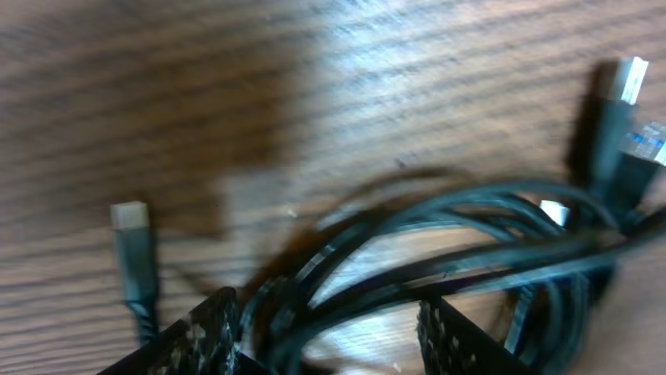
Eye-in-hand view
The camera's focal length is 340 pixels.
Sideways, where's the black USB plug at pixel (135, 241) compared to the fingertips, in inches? left by 2.4
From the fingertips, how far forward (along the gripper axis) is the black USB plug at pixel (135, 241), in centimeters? 1.4
